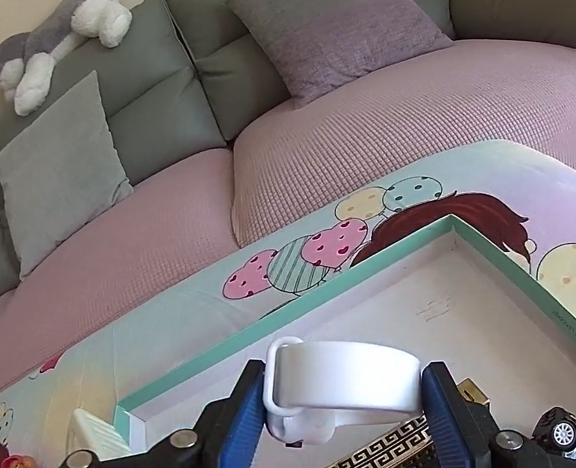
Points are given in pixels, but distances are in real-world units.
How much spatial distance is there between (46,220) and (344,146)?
73.4 centimetres

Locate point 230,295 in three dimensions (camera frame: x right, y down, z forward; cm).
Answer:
(-5.4, 5.6, 33.4)

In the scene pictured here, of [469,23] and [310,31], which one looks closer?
[310,31]

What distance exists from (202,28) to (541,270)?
100.8cm

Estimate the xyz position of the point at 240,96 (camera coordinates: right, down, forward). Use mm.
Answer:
(-126, -346, 876)

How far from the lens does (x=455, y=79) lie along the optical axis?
0.537 metres

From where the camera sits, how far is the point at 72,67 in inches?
33.88

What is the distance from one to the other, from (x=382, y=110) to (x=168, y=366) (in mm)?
456

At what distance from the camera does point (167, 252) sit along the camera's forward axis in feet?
1.647

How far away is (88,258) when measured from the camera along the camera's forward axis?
61.8cm

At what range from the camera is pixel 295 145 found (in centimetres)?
55.8

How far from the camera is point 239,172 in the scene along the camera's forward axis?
652mm

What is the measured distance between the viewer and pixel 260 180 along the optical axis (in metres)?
0.543

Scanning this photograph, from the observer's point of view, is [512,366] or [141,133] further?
[141,133]

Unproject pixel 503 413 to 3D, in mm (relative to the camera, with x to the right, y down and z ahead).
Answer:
(108, 90, 147)

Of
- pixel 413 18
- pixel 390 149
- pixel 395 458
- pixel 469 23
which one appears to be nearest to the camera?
pixel 395 458

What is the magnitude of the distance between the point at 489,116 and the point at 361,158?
0.193m

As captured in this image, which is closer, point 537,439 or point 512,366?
point 537,439

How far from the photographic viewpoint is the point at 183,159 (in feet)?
2.956

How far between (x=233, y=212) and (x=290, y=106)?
1.154 feet

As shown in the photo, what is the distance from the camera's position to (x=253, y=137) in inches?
29.62

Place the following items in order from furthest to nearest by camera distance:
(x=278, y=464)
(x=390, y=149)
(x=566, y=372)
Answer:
(x=390, y=149)
(x=278, y=464)
(x=566, y=372)

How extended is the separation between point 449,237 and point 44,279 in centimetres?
78.0
